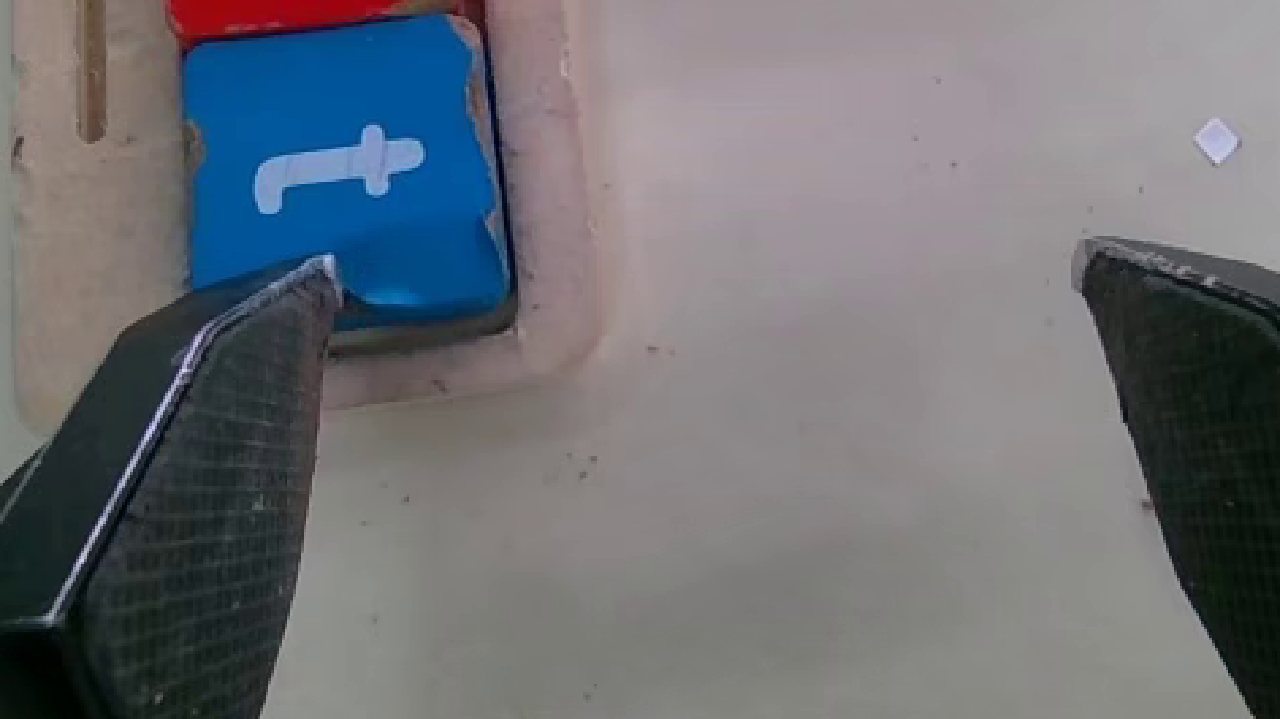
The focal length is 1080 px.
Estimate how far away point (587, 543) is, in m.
0.113
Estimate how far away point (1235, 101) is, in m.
0.130
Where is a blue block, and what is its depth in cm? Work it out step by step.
Location: (345, 139)
Edges: (194, 197), (493, 161)
Apparent span = √((493 - 194)² + (197 - 161)²) = 301 px
Real span ≈ 3.0 cm
Distance from the camera = focal length × real span / apparent span = 1080 × 3.0 / 301 = 10.8 cm
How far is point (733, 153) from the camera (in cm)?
12.5
